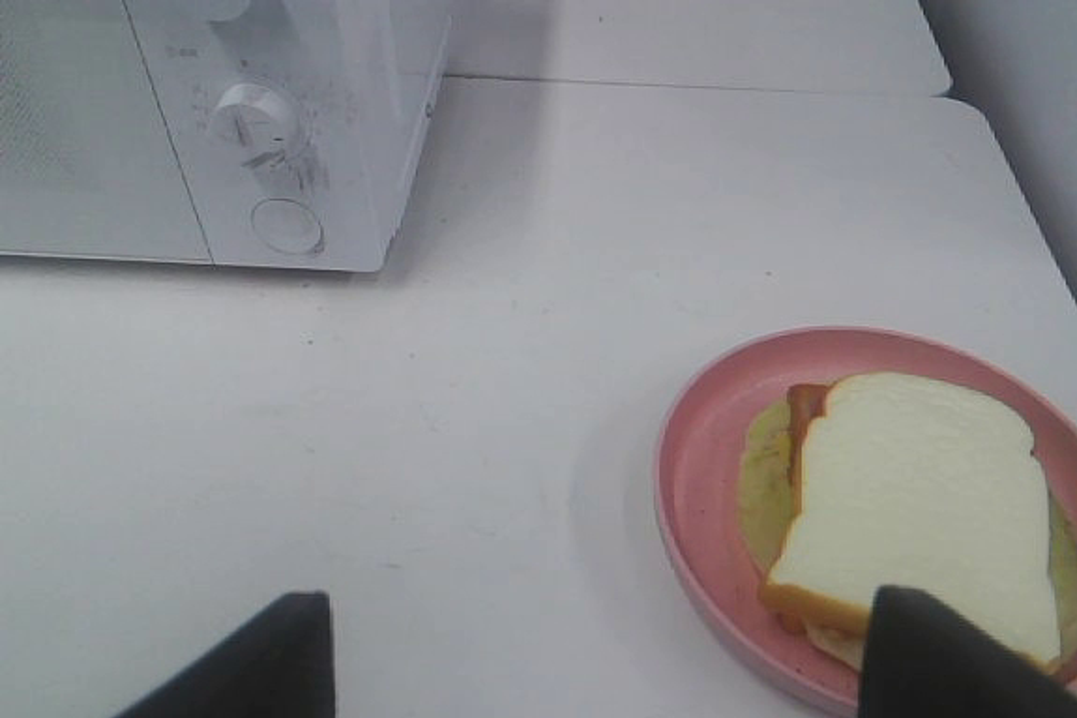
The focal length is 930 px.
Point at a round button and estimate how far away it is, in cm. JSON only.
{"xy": [285, 224], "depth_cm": 49.7}
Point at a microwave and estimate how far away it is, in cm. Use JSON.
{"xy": [214, 132], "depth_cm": 43.9}
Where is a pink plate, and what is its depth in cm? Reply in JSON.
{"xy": [708, 417], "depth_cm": 45.7}
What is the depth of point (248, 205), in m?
0.490
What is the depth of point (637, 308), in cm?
53.3
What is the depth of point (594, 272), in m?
0.553
